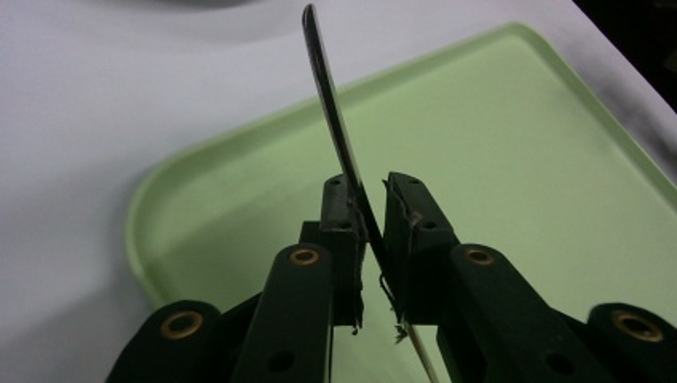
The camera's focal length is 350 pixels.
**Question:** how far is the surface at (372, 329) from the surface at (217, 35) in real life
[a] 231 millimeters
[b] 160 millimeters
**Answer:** b

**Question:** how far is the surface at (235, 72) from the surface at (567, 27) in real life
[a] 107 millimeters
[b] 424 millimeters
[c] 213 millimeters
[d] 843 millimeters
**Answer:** b

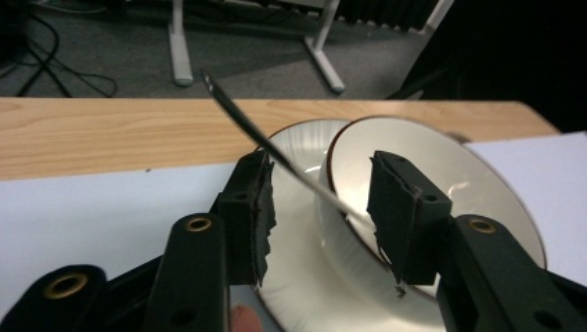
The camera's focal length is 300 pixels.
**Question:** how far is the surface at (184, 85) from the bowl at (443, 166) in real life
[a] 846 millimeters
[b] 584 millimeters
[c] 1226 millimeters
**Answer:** c

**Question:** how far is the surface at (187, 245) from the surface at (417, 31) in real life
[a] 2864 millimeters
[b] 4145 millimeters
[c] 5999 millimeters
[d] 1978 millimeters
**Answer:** a

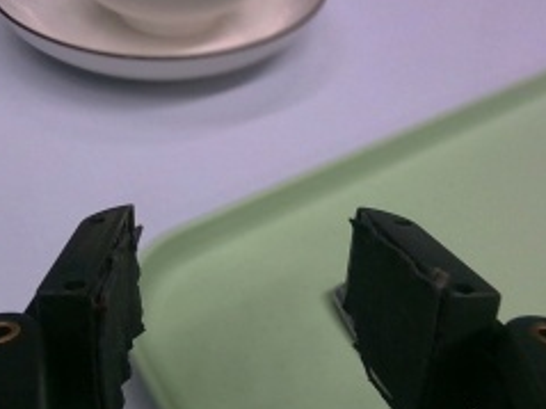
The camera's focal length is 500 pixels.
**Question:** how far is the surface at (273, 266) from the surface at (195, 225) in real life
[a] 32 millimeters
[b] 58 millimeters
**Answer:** a

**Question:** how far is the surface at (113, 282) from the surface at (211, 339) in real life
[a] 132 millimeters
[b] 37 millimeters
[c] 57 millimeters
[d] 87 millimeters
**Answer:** d

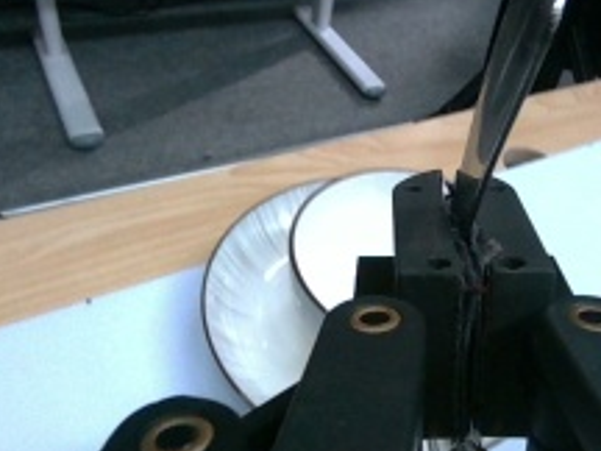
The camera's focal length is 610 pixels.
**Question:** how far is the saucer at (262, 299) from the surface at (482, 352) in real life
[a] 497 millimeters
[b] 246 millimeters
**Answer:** b

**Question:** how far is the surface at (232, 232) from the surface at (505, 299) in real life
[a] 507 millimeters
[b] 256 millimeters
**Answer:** b

